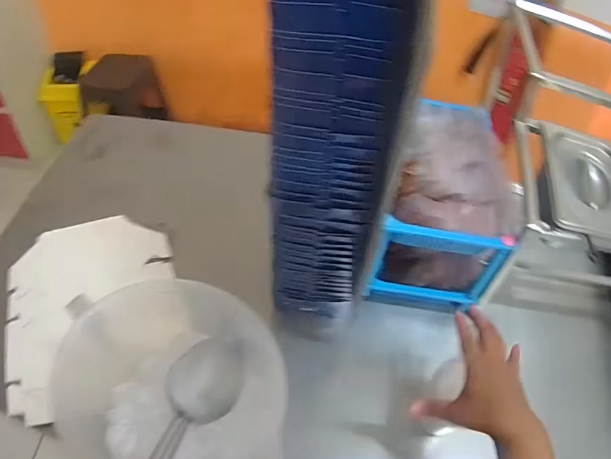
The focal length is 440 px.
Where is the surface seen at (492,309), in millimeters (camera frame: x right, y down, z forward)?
(326, 137, 704)

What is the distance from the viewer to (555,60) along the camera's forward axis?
48.97 inches

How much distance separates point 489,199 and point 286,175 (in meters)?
0.338

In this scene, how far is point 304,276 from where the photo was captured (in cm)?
58.6

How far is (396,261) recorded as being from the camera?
2.251 feet

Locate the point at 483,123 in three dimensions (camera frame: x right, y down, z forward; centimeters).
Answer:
(30.7, -17.4, 68.9)

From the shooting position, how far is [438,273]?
687mm

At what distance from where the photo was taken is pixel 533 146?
22.01 inches

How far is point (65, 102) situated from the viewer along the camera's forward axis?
1.635 metres

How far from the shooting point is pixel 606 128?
4.728 feet

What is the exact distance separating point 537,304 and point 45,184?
38.32 inches

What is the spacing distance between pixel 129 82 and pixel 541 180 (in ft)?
5.548

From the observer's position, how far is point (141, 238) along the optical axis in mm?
715

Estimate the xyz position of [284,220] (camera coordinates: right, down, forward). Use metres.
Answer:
(-0.023, -0.010, 0.491)

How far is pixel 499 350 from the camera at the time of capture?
1.421ft
